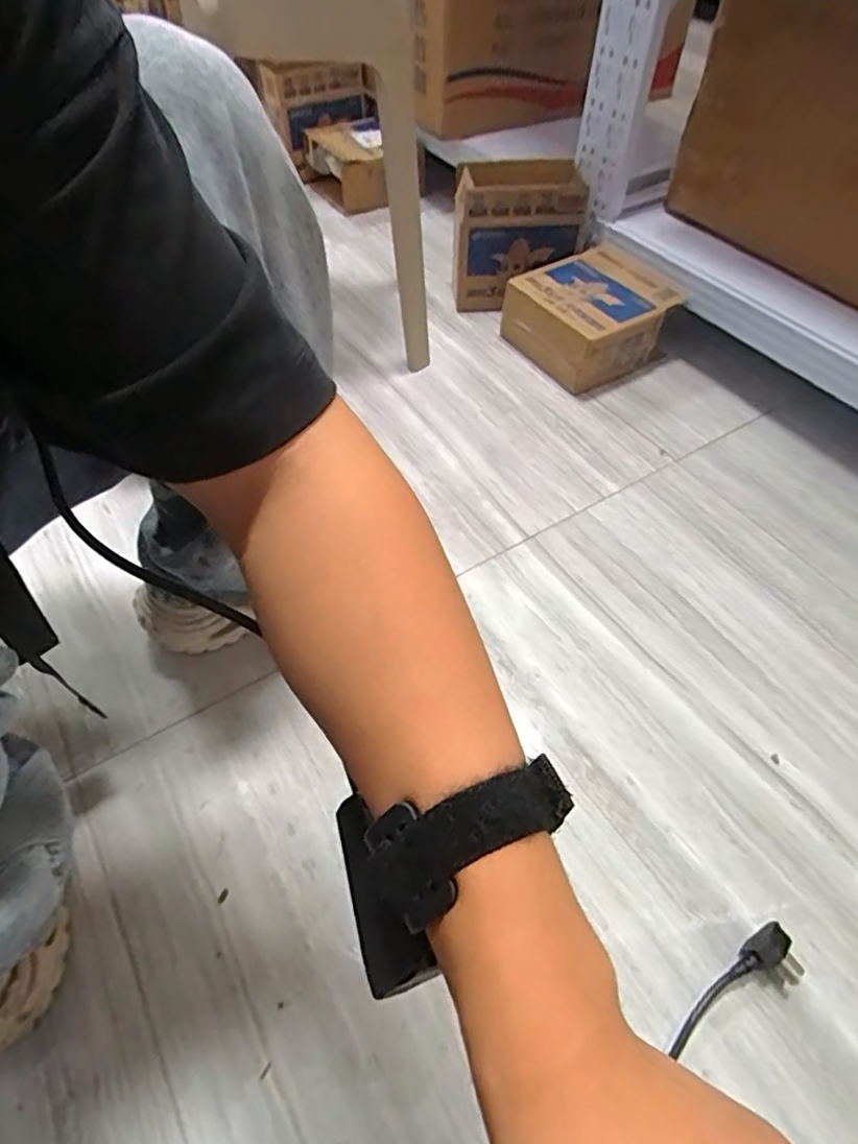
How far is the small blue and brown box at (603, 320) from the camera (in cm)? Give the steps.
Edge pixels: (531, 270), (645, 365)
Real size ≈ 23.0 cm
Size in the image = √((645 - 531)² + (365 - 270)²) = 148 px
Focal length ≈ 620 px
Distance from the camera = focal length × real size / size in the image = 620 × 23.0 / 148 = 96.4 cm
